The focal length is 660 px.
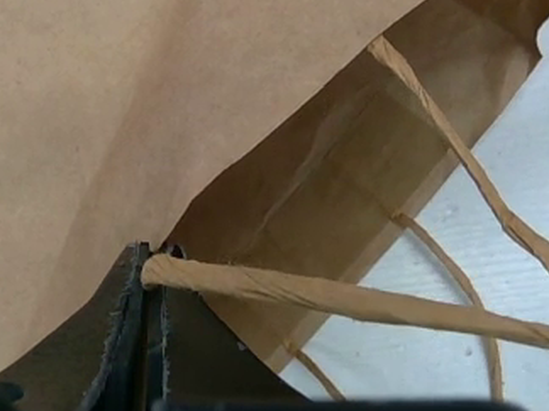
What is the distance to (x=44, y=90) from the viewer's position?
213mm

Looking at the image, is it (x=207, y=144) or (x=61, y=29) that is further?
(x=61, y=29)

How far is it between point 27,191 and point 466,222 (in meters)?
0.18

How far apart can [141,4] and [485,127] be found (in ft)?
0.55

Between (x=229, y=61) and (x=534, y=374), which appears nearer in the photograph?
(x=229, y=61)

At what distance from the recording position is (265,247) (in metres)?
0.29

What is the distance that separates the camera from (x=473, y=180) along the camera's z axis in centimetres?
28.6

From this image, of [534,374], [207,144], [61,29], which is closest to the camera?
[207,144]

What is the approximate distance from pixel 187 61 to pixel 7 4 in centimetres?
8.9

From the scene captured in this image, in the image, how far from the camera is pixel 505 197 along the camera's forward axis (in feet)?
0.97

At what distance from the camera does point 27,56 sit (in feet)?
0.71

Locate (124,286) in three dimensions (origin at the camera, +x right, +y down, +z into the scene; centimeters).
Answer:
(-2.6, 1.4, 11.4)

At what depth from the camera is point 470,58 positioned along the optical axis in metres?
0.29

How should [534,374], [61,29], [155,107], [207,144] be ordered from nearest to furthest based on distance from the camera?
[207,144], [155,107], [61,29], [534,374]

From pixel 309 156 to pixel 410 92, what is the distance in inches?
2.07

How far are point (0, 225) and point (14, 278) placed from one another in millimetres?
18

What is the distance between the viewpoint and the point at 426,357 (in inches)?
11.21

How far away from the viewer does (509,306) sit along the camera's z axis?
28.5 cm

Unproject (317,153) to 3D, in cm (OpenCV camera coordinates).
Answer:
(1.9, -2.4, 29.7)

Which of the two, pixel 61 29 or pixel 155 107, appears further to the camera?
pixel 61 29

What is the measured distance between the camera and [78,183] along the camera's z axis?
20.5 cm

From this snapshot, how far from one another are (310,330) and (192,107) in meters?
0.15

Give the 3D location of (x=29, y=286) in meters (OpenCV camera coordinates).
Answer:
(-0.077, 0.026, 0.203)
